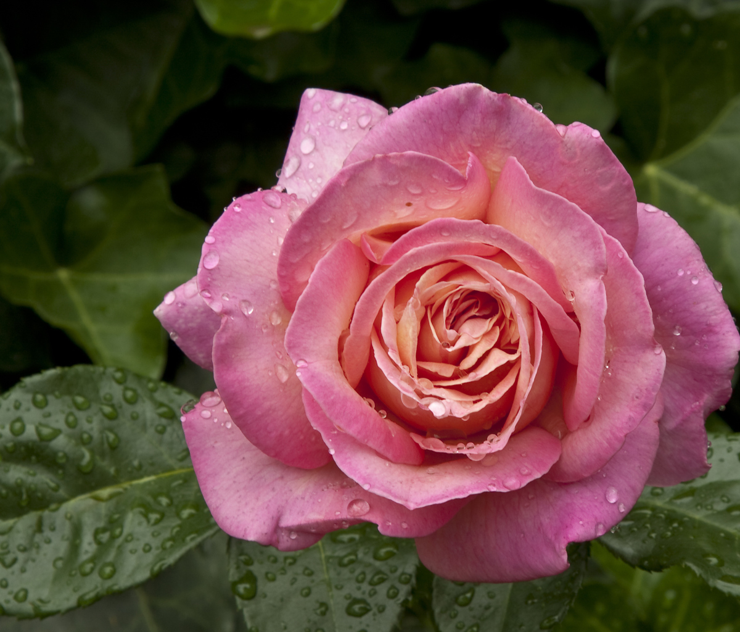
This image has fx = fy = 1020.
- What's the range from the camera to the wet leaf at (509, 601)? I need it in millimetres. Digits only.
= 213
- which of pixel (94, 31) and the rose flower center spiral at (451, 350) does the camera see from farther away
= pixel (94, 31)
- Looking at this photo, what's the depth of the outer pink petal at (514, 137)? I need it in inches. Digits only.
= 7.2
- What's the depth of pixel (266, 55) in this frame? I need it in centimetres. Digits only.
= 30.8
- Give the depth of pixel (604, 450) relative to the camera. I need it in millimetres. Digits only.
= 172
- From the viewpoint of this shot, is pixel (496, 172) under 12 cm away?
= No.
